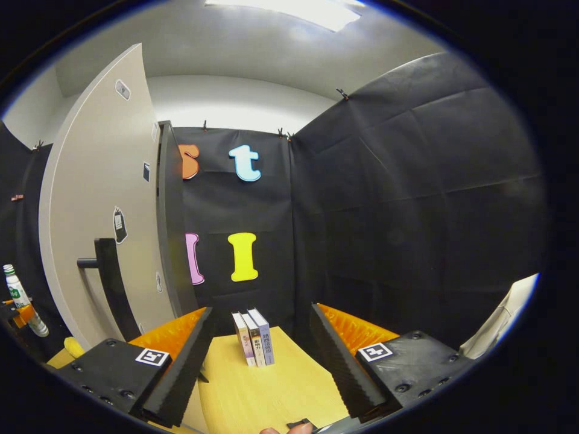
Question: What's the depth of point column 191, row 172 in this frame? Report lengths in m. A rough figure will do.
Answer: About 0.46 meters.

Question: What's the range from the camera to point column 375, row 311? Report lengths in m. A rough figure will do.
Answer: About 0.33 meters.

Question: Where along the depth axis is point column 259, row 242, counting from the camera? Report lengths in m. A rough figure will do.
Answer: About 0.53 meters.

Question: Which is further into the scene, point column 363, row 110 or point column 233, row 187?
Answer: Point column 233, row 187.

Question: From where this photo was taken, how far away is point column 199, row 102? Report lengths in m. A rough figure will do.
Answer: About 0.77 meters.

